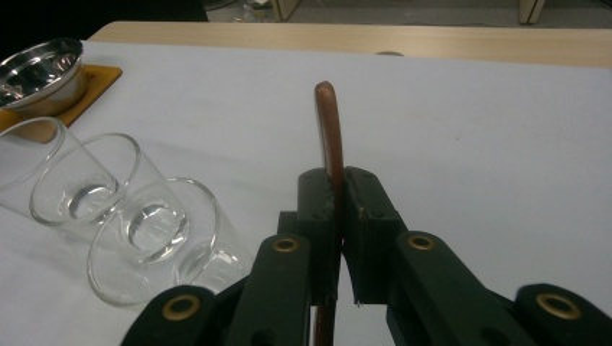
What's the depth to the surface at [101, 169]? 9.4 in
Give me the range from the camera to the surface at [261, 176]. 11.1 in
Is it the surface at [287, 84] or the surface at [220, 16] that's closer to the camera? the surface at [287, 84]
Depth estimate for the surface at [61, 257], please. 10.6 in
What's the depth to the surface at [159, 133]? 13.5 in
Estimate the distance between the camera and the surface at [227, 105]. 13.8 in
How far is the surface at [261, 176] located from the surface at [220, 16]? 78.5 in
